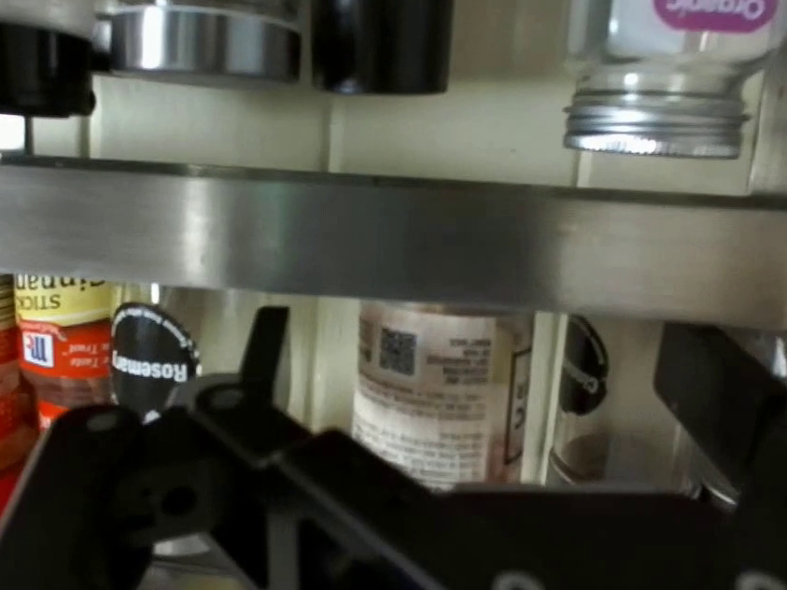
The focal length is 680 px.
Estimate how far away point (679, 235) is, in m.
0.141
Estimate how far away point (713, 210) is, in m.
0.140
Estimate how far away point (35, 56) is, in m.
0.159
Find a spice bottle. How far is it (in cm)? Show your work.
Location: (435, 403)
Edge pixels: (354, 389), (526, 403)
Size in pixels = sqrt((526 - 354)^2 + (403 - 389)^2) = 173 px
Physical size: about 4.2 cm
Depth = focal length * physical size / size in pixels = 680 * 4.2 / 173 = 16.5 cm
